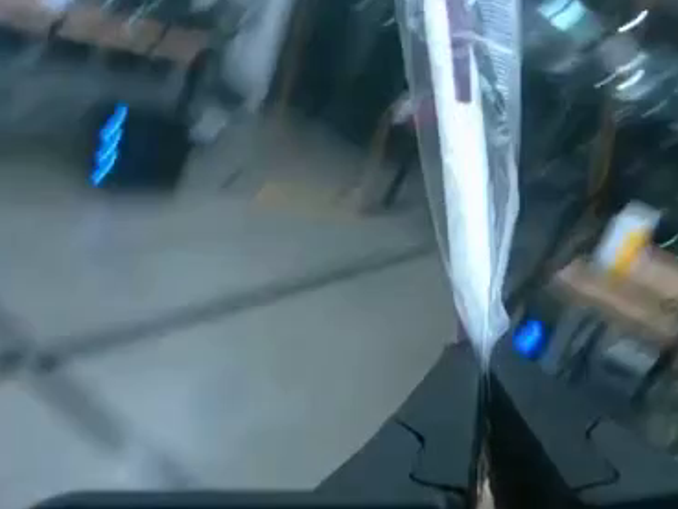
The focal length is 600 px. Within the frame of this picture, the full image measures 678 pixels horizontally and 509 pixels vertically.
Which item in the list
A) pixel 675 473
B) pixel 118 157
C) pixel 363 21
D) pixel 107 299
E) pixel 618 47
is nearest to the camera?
pixel 675 473

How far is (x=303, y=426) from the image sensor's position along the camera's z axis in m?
2.060

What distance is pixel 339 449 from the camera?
6.560ft

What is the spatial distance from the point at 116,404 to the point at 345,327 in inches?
43.43

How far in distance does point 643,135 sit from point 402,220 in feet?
6.017

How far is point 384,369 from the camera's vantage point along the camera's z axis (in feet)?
8.322

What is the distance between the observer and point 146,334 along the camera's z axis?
2311 mm

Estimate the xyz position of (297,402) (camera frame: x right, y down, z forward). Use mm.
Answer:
(-140, 530, 2173)

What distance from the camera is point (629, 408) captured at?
7.961 feet

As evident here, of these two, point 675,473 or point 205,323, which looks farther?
point 205,323

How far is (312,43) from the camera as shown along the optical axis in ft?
14.945

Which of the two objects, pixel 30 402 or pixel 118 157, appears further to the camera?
pixel 118 157

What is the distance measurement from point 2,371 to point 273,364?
0.863 meters

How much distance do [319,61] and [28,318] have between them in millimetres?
3052

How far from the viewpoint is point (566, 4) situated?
13.077 feet

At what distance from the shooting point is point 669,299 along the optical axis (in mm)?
1635

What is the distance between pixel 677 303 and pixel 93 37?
333.5 cm

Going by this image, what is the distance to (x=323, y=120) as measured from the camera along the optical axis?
469.1 cm

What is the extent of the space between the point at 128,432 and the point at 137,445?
0.060 m

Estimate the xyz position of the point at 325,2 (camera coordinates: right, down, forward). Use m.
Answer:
(-0.087, -1.852, 4.462)

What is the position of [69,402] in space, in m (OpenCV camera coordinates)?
(-0.783, 0.438, 1.880)

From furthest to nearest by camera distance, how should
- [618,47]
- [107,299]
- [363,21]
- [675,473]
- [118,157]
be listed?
[363,21] → [618,47] → [118,157] → [107,299] → [675,473]

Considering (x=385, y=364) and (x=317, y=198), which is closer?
(x=385, y=364)
